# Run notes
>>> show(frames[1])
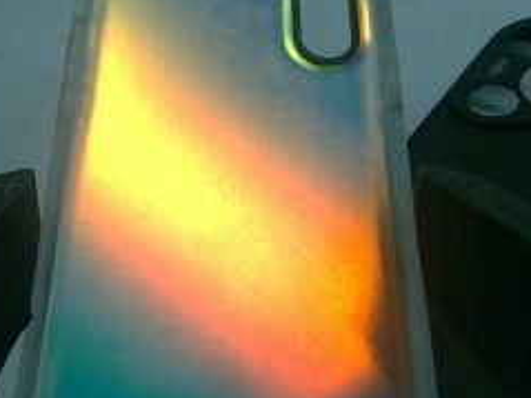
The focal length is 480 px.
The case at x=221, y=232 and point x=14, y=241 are 0.036 m apart.
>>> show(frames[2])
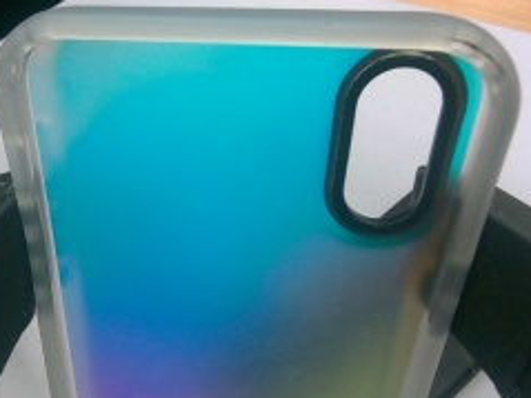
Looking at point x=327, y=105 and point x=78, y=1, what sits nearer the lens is point x=327, y=105.
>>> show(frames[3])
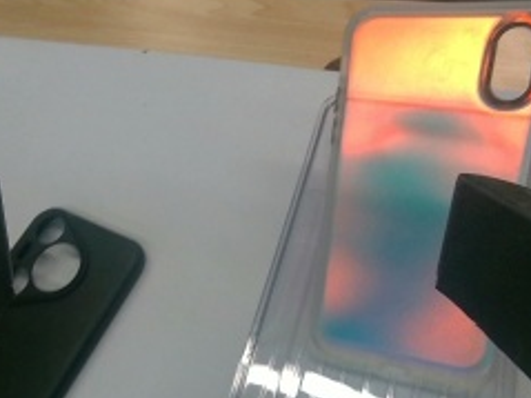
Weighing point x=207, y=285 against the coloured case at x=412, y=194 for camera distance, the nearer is the coloured case at x=412, y=194.
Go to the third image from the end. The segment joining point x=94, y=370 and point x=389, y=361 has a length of 0.050 m.
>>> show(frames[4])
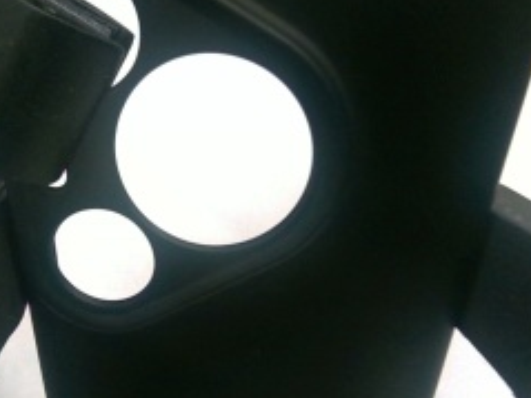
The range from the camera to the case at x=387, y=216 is 0.082 m.
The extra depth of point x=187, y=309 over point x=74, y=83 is 0.026 m.
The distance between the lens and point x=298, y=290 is 0.085 m.
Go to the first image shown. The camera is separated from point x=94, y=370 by 0.078 m.
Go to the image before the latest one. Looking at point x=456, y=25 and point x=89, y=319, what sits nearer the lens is point x=456, y=25.
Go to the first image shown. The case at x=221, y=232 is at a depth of 0.088 m.
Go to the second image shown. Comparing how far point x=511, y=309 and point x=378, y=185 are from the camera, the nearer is point x=511, y=309.
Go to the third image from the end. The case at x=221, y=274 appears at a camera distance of 0.087 m.
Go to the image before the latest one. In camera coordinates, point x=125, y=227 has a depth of 0.274 m.
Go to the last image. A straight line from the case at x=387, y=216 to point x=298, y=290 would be 0.019 m long.
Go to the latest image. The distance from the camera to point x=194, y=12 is 0.069 m.
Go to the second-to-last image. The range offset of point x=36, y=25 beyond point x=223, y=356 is 0.206 m.
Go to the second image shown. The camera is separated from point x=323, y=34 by 0.072 m.
